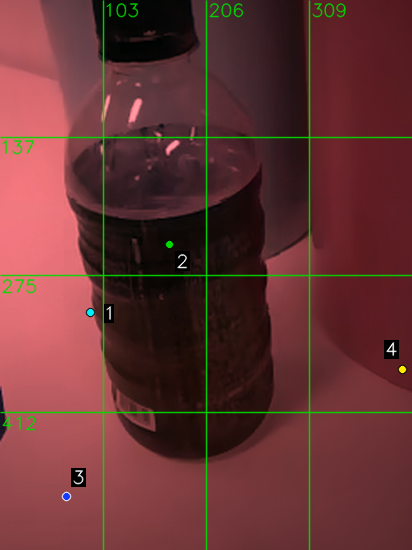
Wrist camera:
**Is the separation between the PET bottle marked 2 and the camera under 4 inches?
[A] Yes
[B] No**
[B]

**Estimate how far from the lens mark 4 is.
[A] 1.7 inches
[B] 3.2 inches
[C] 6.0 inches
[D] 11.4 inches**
[D]

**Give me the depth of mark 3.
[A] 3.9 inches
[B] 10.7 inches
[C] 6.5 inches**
[B]

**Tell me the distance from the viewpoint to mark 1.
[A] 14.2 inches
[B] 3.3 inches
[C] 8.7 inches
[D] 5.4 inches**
[A]

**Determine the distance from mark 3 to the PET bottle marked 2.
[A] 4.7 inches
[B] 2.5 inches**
[A]

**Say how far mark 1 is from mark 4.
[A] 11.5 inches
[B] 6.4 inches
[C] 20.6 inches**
[B]

